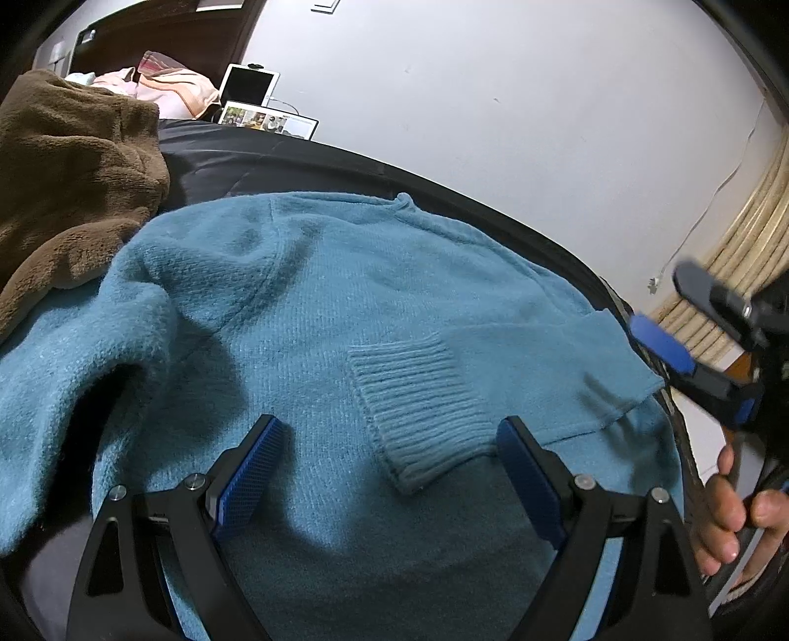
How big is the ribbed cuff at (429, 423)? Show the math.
Physical size ≈ 7.6 cm
Edges: (387, 343), (453, 468)
Size in the image = √((453 - 387)² + (468 - 343)²) = 141 px
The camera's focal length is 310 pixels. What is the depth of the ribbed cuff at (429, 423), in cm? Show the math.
Depth = focal length · physical size / size in the image = 310 · 7.6 / 141 = 16.7 cm
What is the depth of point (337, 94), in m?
0.762
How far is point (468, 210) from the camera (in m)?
0.424
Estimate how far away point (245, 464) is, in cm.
8.5
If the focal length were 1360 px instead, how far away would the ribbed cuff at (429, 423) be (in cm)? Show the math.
Depth = focal length · physical size / size in the image = 1360 · 7.6 / 141 = 73.3 cm
